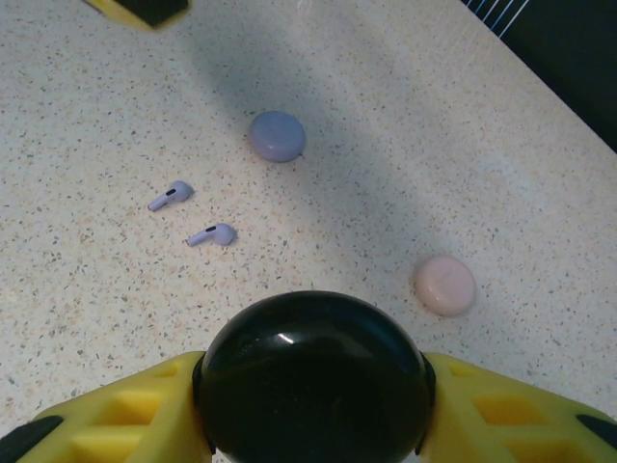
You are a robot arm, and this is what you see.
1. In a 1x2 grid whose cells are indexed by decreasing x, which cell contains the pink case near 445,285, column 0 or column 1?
column 0
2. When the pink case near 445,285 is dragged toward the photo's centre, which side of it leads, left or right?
left
